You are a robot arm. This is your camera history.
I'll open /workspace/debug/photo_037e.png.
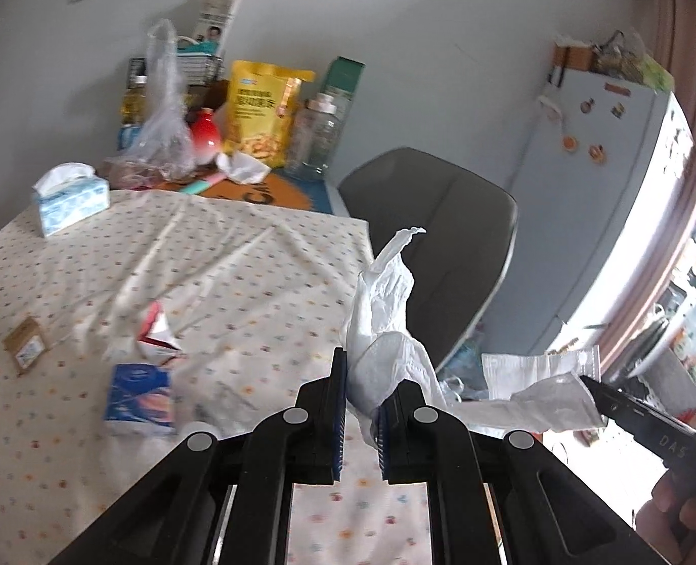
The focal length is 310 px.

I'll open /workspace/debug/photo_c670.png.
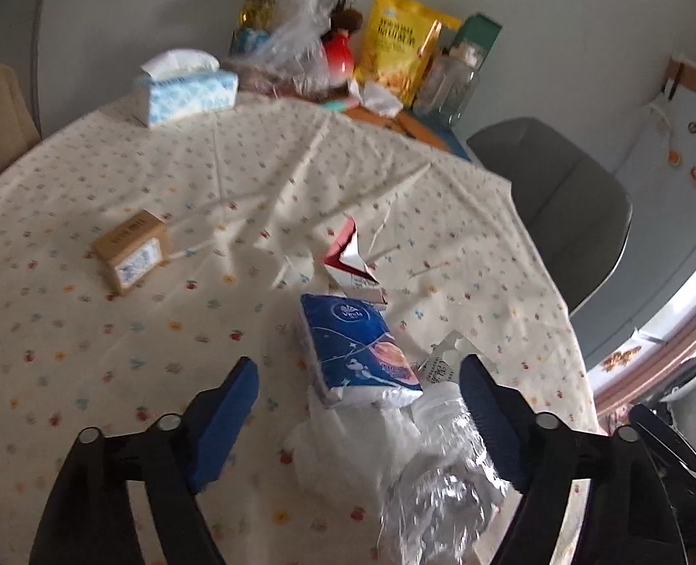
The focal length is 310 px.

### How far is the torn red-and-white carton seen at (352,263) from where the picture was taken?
Around 0.23 m.

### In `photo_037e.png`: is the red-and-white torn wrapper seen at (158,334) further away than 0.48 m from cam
Nope.

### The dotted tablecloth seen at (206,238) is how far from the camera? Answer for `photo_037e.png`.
Around 0.43 m.

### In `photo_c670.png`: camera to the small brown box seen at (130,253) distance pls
Around 0.15 m.

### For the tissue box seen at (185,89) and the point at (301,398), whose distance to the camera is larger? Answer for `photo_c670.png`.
The tissue box seen at (185,89).

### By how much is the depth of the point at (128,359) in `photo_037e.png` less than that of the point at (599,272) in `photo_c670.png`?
0.27 m.

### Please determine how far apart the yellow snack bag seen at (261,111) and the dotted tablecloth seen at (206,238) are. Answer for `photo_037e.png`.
Around 0.42 m.

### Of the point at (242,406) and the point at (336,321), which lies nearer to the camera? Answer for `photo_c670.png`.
The point at (242,406).

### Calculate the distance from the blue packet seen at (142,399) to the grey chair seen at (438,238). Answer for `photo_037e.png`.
Around 0.69 m.

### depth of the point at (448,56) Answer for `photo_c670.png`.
Around 0.57 m.

